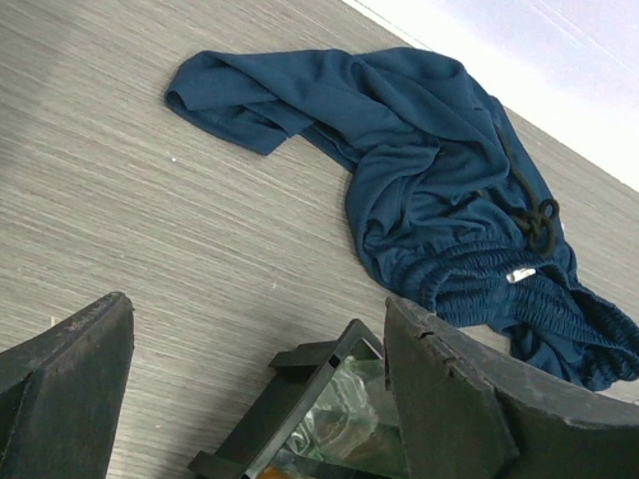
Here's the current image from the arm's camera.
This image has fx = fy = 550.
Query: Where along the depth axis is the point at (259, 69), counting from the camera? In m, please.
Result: It's about 0.430 m away.
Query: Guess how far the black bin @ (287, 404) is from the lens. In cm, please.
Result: 34.4 cm from the camera.
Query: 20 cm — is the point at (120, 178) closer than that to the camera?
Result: Nope.
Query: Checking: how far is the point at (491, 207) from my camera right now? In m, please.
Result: About 0.513 m.
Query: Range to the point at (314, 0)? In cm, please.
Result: Maybe 51.0 cm.
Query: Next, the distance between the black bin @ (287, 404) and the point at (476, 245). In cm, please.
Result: ~23.9 cm
